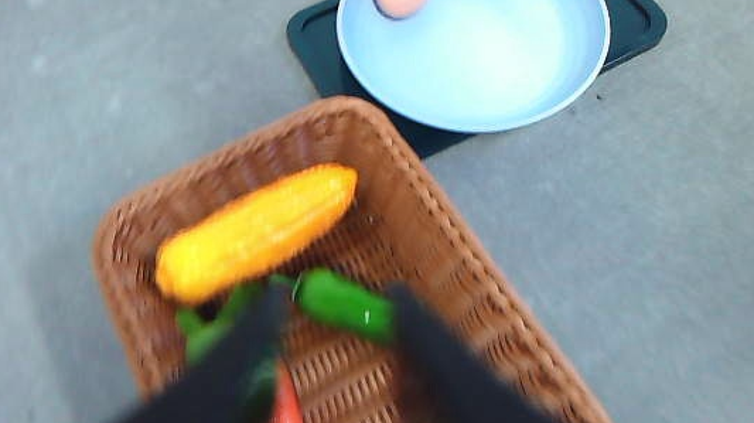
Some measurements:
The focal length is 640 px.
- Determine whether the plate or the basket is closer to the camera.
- the basket
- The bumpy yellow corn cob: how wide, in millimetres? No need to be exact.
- 48 millimetres
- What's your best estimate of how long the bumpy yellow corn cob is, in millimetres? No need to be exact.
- 133 millimetres
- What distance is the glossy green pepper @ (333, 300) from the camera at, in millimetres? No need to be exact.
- 375 millimetres
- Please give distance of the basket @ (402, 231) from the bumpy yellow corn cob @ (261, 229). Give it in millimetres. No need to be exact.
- 90 millimetres
